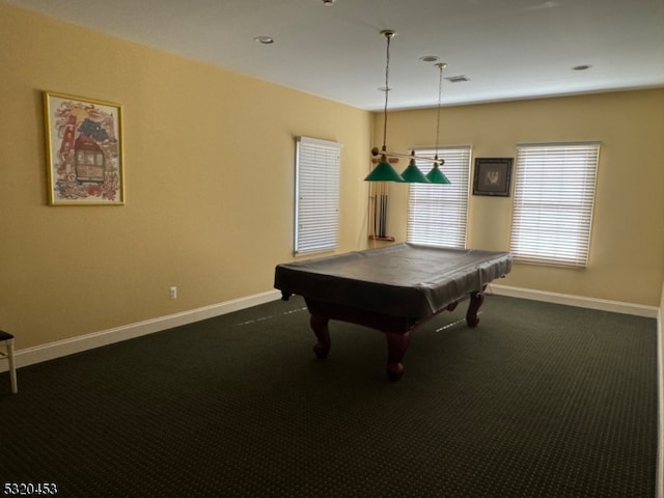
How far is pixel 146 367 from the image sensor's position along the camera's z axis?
338cm

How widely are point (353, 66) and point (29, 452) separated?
384 cm

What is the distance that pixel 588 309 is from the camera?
5.33 meters

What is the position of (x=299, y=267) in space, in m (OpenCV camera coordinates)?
(-0.25, 0.14, 3.43)

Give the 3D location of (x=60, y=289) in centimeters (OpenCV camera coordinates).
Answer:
(-211, 32, 350)

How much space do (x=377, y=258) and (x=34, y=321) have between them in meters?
2.81

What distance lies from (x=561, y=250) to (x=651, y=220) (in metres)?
0.96

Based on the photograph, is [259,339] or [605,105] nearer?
[259,339]

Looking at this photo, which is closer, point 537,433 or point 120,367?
point 537,433

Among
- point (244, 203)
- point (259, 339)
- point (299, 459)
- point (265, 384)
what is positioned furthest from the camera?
point (244, 203)

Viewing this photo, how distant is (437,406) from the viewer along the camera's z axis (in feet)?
9.48

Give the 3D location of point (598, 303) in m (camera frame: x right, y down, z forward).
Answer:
(3.16, 0.65, 5.35)

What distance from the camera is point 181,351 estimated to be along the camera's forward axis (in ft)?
12.2

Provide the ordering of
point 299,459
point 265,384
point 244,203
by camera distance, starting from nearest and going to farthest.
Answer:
point 299,459, point 265,384, point 244,203

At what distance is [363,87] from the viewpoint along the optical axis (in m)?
5.20

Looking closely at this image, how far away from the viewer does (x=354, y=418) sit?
2.70m

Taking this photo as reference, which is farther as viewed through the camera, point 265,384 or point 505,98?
point 505,98

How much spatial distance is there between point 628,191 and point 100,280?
5530 millimetres

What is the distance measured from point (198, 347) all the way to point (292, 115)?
2.99 meters

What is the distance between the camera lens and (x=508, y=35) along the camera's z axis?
330 cm

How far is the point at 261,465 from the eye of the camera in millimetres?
2223

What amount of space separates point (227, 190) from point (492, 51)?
282 centimetres

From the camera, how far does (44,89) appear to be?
326 centimetres
